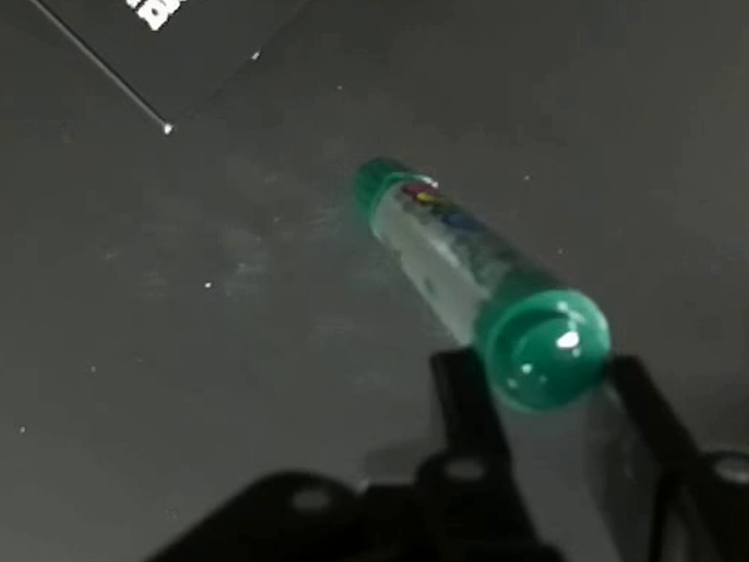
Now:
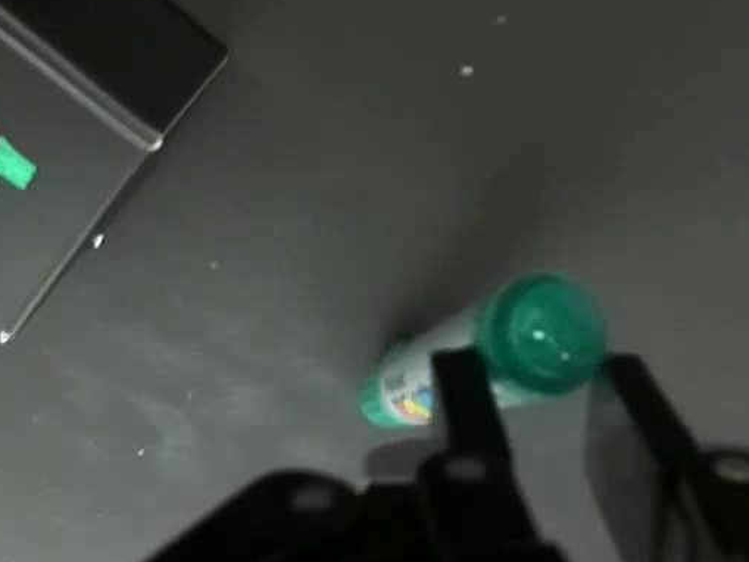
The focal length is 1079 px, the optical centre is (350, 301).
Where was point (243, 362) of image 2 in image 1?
[336, 184]
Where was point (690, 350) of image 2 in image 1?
[722, 156]
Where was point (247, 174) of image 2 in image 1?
[394, 3]
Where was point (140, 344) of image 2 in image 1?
[242, 170]
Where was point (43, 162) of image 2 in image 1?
out of view
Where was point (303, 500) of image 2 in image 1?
on the gripper
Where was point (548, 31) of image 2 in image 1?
out of view
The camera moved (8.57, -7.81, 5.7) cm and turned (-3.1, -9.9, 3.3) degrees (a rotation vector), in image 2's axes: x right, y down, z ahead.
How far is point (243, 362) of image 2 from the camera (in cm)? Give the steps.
Same point in image 1: (336, 184)
Lens distortion: small
With the camera's turn undone = (336, 184) rotated by (3.1, 9.9, -3.3) degrees = (516, 118)
Disparity in x = 516 - 243 = 273 px
Pixels from centre = 516 - 350 = 166 px
Depth = (focal length * move right - pixels from centre * move ahead) / disparity = (1079 * 8.57 - 166 * 5.7) / 273 = (9247.03 - 946.2) / 273 = 8300.83 / 273 = 30.4 cm
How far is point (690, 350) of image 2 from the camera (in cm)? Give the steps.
Same point in image 1: (722, 156)
Lens distortion: small
With the camera's turn undone = (722, 156) rotated by (3.1, 9.9, -3.3) degrees = (939, 53)
Disparity in y = 53 - 350 = -297 px
Pixels from centre = 53 - 301 = -248 px
Depth = (focal length * move down - pixels from centre * move ahead) / disparity = (1079 * (-7.81) - (-248) * 5.7) / (-297) = (-8426.99 - (-1413.6)) / (-297) = -7013.39 / (-297) = 23.6 cm
